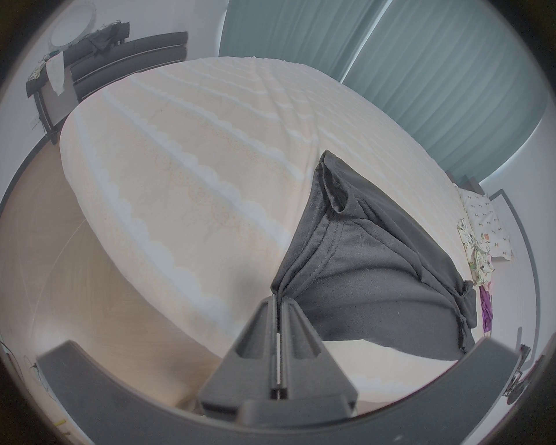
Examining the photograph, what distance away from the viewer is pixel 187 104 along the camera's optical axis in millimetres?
176

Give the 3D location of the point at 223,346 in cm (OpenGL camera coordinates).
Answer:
(-3.6, -8.3, -8.0)

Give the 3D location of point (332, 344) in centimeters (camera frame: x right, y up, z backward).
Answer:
(4.7, -10.5, -10.2)

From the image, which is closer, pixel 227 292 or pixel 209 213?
pixel 227 292

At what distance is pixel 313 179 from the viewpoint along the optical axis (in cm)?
16.8

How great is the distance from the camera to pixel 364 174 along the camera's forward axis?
0.734 ft

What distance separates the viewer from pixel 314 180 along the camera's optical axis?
0.167m

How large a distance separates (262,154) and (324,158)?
0.081 m

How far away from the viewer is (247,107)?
0.693 ft

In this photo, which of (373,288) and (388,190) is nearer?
(373,288)

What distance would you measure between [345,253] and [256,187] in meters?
0.106

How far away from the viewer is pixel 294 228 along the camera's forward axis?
0.434 ft

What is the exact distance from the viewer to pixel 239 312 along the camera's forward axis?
3.58 inches

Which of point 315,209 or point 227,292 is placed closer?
point 227,292

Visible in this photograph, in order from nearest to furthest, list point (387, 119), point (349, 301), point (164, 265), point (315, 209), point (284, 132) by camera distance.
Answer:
1. point (164, 265)
2. point (349, 301)
3. point (315, 209)
4. point (284, 132)
5. point (387, 119)

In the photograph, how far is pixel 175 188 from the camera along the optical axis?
0.116m

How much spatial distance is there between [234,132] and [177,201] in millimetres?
117

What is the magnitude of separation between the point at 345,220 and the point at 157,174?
0.645 feet

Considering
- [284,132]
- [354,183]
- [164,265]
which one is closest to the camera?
[164,265]

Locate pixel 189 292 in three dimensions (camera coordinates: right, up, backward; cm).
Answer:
(-5.9, -4.7, -8.7)

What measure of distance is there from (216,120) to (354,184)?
206 mm

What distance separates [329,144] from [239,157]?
0.523ft

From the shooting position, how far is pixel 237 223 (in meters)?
0.119
